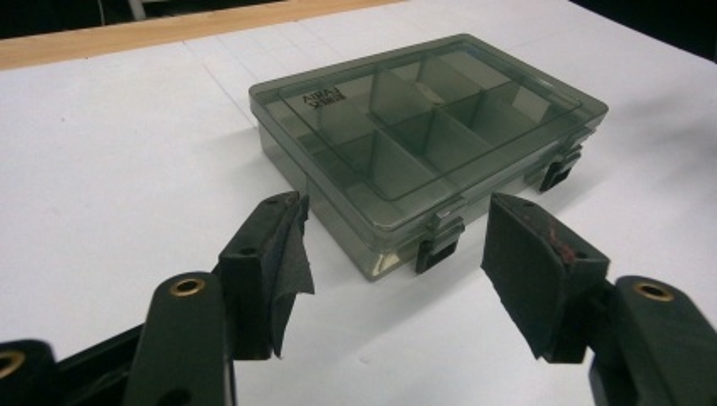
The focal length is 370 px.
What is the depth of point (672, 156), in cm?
30.5
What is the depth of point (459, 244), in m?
0.22
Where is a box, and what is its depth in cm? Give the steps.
Location: (406, 131)
Endpoints: (296, 188), (606, 111)
Apparent size = √((606 − 296)² + (188 − 111)²) = 319 px
Real size ≈ 20.8 cm
Distance = focal length × real size / apparent size = 370 × 20.8 / 319 = 24.1 cm
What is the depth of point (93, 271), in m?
0.18
